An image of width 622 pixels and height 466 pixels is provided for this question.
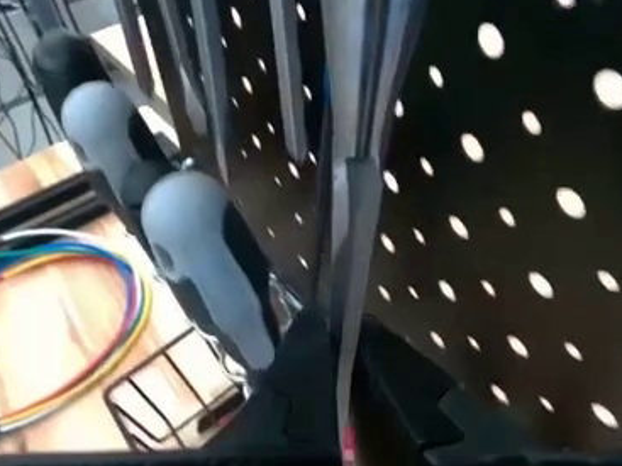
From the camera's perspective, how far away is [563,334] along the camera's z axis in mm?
130

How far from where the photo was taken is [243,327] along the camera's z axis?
0.164 metres

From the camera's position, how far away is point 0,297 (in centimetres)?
55.5

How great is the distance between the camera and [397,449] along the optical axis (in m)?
0.069

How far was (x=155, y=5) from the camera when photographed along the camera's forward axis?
0.200 m

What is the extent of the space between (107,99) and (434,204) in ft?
0.381

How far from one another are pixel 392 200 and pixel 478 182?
1.42 inches

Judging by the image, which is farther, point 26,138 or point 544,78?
point 26,138

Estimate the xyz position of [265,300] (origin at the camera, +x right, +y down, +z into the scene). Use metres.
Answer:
(-0.014, 0.021, 0.167)

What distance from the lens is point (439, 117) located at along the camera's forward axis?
130 millimetres

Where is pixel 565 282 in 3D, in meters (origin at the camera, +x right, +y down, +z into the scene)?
(0.056, 0.011, 0.122)

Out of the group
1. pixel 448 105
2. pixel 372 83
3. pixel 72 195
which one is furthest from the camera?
pixel 72 195

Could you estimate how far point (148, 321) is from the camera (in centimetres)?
52.0

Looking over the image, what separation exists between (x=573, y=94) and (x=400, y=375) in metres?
0.061

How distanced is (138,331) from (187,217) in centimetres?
39.4

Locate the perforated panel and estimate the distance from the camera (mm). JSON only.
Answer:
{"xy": [594, 194], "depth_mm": 106}

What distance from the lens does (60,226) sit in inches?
23.68

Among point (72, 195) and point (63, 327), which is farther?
point (72, 195)

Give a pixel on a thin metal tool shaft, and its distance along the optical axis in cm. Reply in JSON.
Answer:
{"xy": [343, 261], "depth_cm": 8.4}
